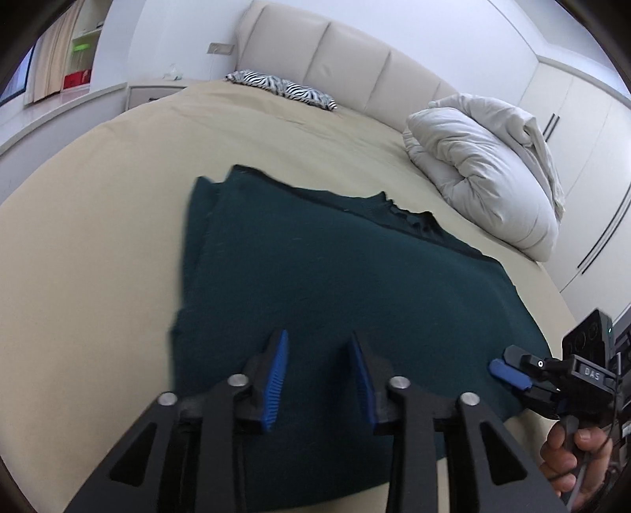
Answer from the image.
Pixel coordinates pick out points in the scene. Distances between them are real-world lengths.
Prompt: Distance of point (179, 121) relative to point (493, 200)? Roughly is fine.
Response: 0.70 m.

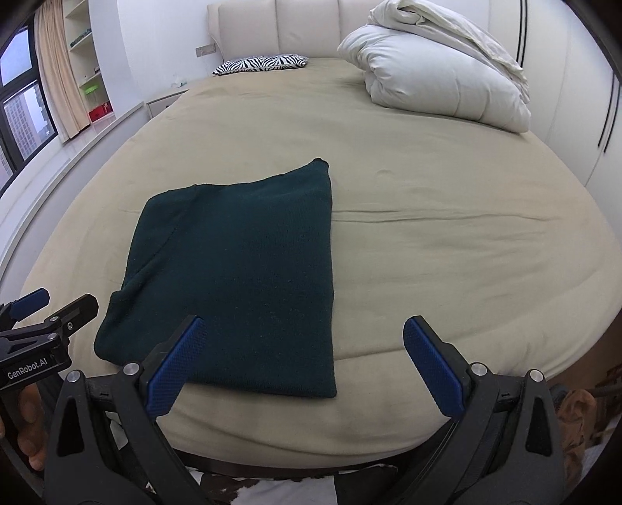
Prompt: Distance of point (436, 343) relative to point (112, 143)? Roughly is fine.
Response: 1.85 m.

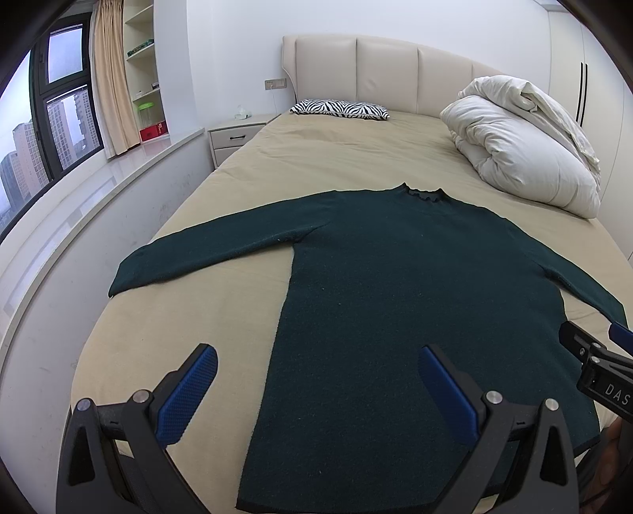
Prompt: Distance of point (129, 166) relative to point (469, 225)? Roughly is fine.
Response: 1.69 m.

